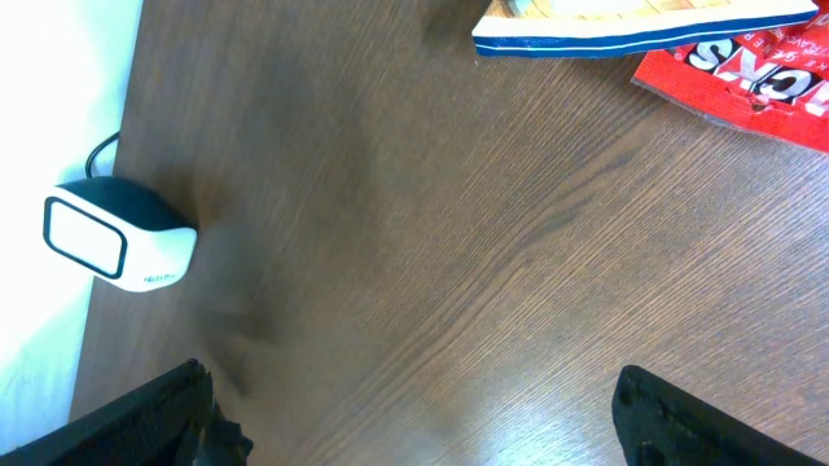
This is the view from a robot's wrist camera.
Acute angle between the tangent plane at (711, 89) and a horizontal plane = 22°
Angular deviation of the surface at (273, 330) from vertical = 90°
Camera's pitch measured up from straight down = 31°
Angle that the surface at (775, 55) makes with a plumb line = 63°
